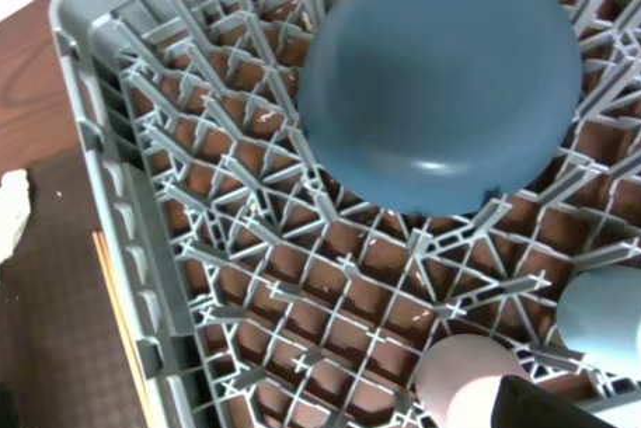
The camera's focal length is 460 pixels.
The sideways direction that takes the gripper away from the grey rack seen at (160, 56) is right.
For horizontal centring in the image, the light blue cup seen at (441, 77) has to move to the left.
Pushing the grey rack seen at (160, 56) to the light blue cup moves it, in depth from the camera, closer
